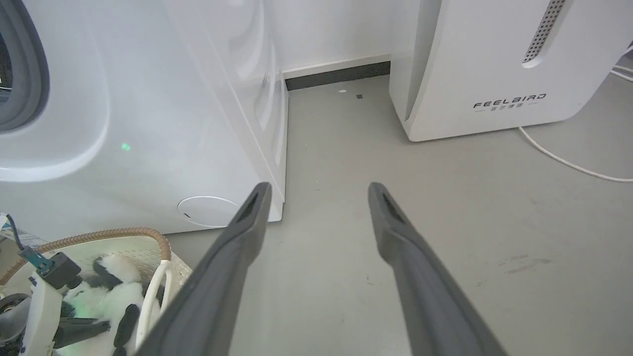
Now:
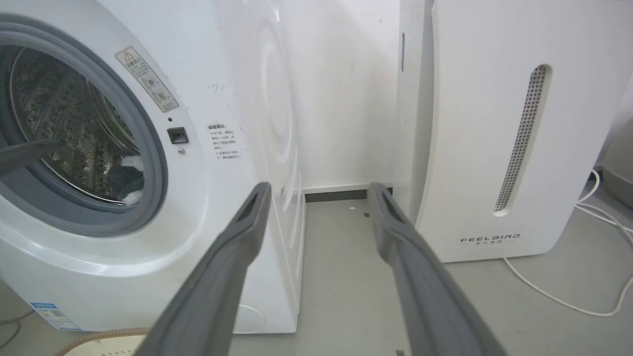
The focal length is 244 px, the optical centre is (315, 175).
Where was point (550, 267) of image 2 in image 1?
[571, 134]
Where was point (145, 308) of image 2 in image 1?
[105, 214]
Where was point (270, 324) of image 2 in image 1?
hidden
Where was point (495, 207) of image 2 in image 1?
[524, 57]
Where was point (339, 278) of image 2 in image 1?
[329, 165]
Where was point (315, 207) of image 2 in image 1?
[298, 95]
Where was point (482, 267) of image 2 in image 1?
[493, 140]
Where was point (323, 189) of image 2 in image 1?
[307, 70]
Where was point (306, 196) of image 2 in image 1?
[287, 81]
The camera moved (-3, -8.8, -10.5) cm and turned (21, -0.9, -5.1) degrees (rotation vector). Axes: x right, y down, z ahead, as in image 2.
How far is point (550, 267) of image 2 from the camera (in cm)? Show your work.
In image 1: (571, 134)
Lens distortion: too large to triangulate
Depth: about 60.9 cm
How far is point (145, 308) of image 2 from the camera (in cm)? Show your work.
In image 1: (105, 214)
Lens distortion: small
Corrected for the turn = (105, 214) rotated by (-21, 0.9, 5.1) degrees = (79, 292)
Shift in x = 79 - 145 = -66 px
Pixels from centre = 79 - 315 = -236 px
Depth = (focal length * move right - pixels from centre * move ahead) / shift = (244 * (-3) - (-236) * (-10.5)) / (-66) = (-732 - 2478) / (-66) = -3210 / (-66) = 48.6 cm
